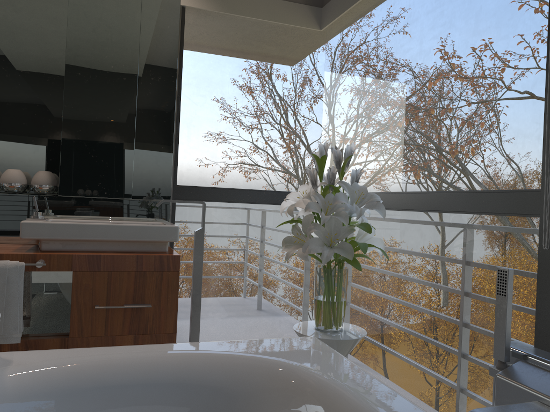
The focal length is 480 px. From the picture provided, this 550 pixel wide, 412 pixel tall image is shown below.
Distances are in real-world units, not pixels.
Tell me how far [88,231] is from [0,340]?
1.98 feet

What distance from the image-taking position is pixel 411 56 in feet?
14.5

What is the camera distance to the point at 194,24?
850cm

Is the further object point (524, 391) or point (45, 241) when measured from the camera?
point (45, 241)

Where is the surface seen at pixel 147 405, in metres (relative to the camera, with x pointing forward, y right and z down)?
(1.39, -0.37, 0.60)

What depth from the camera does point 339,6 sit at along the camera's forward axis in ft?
9.71

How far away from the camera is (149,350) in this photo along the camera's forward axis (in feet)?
4.99

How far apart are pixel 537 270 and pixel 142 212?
2.09 meters

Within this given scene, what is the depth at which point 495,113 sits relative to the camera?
42.5 ft

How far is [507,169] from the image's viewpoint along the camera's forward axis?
3396 mm

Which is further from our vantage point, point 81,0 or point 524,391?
point 81,0

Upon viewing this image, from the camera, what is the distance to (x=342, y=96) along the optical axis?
5.38m

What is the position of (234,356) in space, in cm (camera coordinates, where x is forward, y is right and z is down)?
(151, -13, 49)

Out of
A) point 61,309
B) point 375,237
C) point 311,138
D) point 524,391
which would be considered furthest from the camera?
point 311,138

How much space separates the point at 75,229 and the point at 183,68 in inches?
133

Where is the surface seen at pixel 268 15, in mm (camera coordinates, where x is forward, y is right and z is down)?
(3086, -44, -1206)

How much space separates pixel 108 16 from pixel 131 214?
115cm

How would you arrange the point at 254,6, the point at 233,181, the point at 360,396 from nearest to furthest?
1. the point at 360,396
2. the point at 254,6
3. the point at 233,181

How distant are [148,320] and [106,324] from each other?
20 cm

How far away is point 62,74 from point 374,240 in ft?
7.03

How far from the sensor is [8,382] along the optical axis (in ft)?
4.14

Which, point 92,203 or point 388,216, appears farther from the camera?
point 388,216

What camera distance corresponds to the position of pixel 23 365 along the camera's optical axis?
134 centimetres
